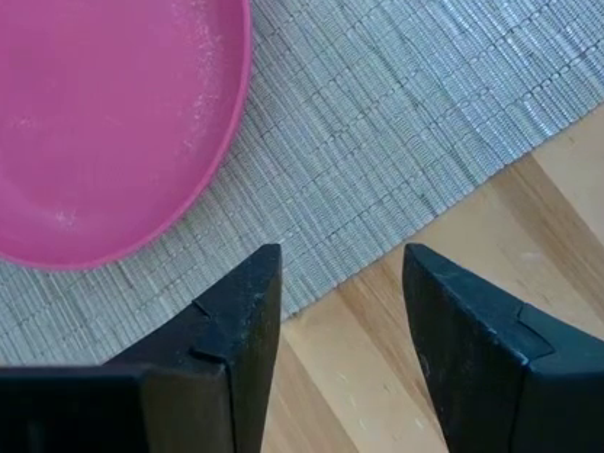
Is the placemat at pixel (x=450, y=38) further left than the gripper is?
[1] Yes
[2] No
[2] No
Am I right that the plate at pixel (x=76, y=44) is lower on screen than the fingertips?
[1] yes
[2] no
[2] no
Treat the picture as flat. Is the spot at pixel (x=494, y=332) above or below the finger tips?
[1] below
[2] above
[1] below
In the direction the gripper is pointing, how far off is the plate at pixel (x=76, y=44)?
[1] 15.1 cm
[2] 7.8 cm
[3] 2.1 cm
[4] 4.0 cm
[1] 15.1 cm
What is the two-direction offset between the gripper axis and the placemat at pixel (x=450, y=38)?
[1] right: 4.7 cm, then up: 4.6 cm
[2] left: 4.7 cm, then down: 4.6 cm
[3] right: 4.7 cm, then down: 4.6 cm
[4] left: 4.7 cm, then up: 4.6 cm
[1] right: 4.7 cm, then up: 4.6 cm
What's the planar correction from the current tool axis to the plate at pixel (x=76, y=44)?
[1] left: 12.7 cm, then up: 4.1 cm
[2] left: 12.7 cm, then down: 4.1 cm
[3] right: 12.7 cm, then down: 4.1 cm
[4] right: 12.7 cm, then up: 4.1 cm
[1] left: 12.7 cm, then up: 4.1 cm
